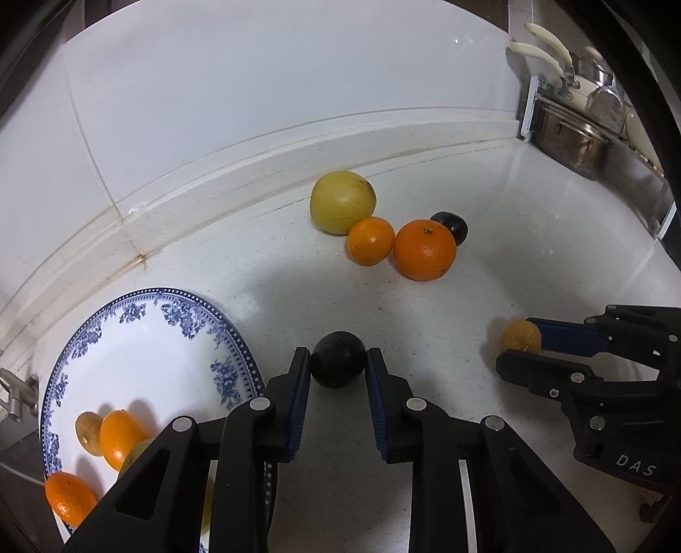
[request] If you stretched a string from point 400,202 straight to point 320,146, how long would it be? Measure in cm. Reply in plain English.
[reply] About 10.2 centimeters apart.
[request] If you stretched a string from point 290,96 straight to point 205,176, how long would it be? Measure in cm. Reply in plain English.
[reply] About 11.2 centimeters apart.
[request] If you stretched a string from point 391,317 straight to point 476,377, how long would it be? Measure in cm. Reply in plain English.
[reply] About 6.2 centimeters apart.
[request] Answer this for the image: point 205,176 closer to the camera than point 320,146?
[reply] Yes
